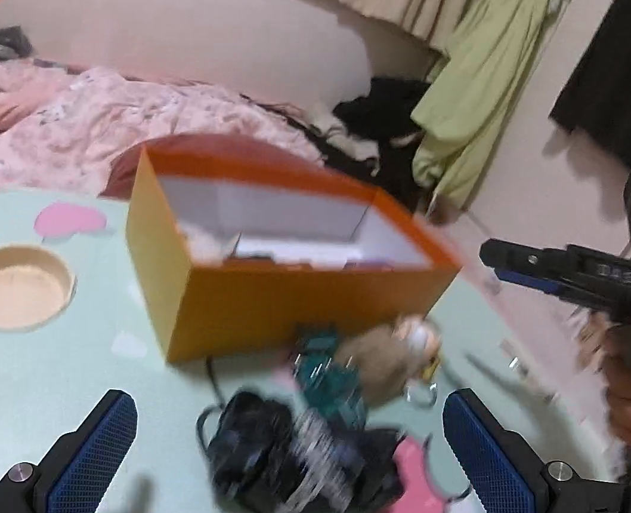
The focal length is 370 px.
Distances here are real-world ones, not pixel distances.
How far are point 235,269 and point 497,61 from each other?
1.28 m

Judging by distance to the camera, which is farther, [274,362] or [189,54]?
[189,54]

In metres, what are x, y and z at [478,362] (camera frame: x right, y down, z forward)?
(0.151, 0.094, 0.307)

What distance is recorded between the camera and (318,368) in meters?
0.20

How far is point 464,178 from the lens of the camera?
118.7 cm

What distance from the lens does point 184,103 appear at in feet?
2.29

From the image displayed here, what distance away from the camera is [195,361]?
0.612ft

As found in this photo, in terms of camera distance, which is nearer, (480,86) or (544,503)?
(544,503)

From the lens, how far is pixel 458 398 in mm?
94

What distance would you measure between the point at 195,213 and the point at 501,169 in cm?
117.2

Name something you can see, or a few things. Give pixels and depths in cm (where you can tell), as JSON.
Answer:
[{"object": "black lace scrunchie", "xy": [296, 466]}, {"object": "orange box", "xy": [290, 299], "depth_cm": 19.1}, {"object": "round wooden cup holder", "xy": [16, 287], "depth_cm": 17.1}, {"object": "green toy car", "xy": [326, 377], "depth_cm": 19.3}, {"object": "brown fuzzy ball", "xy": [380, 359], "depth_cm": 20.5}, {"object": "small figure keychain", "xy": [421, 341], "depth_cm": 23.1}]

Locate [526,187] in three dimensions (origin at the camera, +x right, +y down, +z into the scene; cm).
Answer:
(68.5, -23.3, 104.4)

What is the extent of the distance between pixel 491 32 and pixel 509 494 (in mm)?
1383

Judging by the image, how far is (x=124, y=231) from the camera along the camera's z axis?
0.831 ft

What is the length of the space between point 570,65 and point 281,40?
1079 millimetres

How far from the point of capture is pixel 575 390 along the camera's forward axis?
2.507 ft

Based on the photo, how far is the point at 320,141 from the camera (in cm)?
136.0

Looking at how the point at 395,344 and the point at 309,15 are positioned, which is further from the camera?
the point at 309,15
